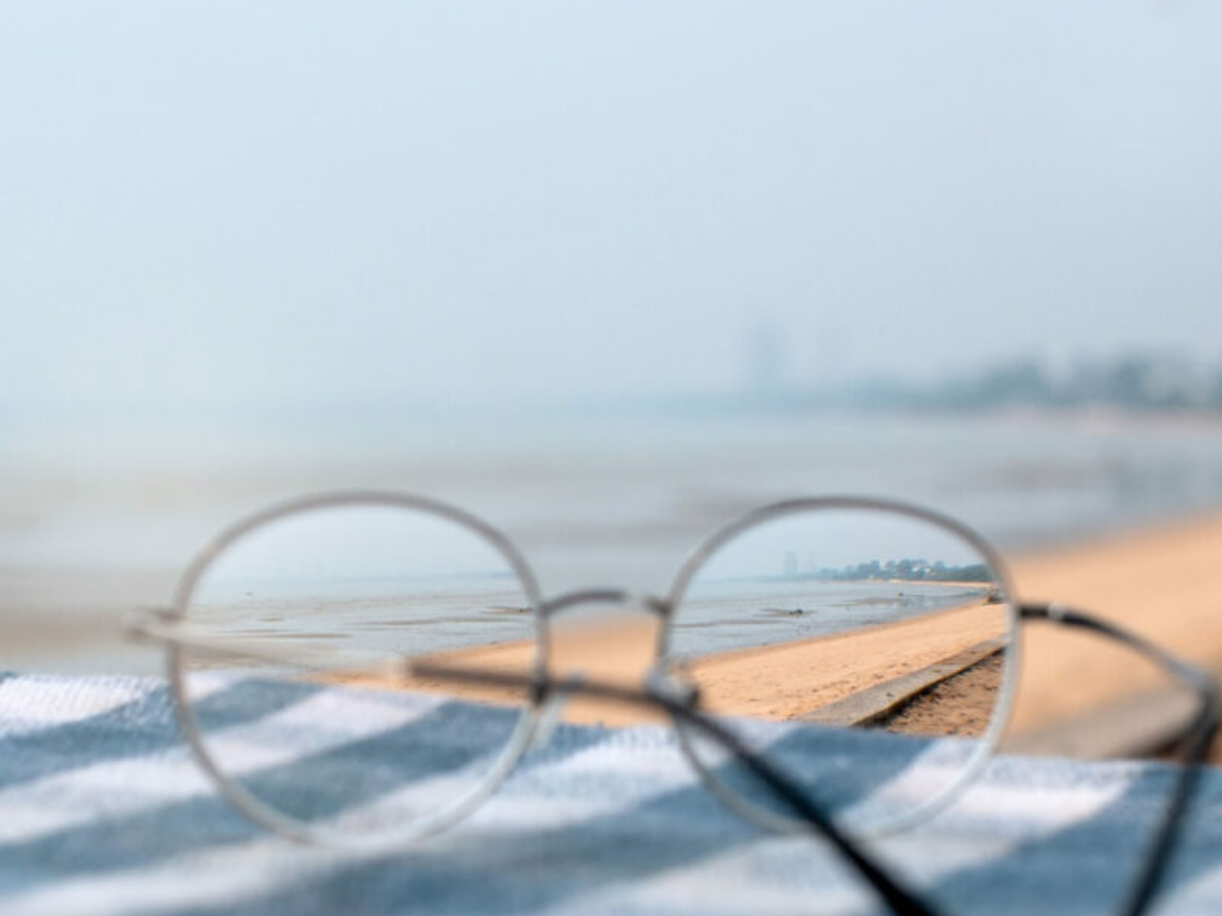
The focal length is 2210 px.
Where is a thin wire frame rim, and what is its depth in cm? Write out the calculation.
Location: (422, 823)
Endpoints: (166, 662), (545, 681)
Apparent span = sqrt((545 - 166)^2 + (681 - 662)^2) = 379 px
Actual span: about 5.3 cm
Distance from the camera = focal length * actual span / apparent span = 2210 * 5.3 / 379 = 30.9 cm
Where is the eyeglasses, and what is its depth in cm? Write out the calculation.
Location: (748, 629)
Endpoints: (133, 629), (1211, 709)
Apparent span = sqrt((1211 - 133)^2 + (709 - 629)^2) = 1081 px
Actual span: about 16.3 cm
Distance from the camera = focal length * actual span / apparent span = 2210 * 16.3 / 1081 = 33.3 cm
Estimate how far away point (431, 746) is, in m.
0.33
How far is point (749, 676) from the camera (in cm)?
35.9
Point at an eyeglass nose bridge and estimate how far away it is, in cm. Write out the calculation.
Location: (606, 598)
Endpoints: (542, 601), (668, 603)
Apparent span = sqrt((668 - 542)^2 + (603 - 601)^2) = 126 px
Actual span: about 1.8 cm
Distance from the camera = focal length * actual span / apparent span = 2210 * 1.8 / 126 = 31.6 cm
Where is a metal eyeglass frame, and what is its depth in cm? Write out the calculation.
Location: (706, 723)
Endpoints: (138, 618), (1193, 787)
Apparent span = sqrt((1193 - 138)^2 + (787 - 618)^2) = 1068 px
Actual span: about 13.7 cm
Distance from the camera = focal length * actual span / apparent span = 2210 * 13.7 / 1068 = 28.3 cm
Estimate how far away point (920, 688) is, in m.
0.36
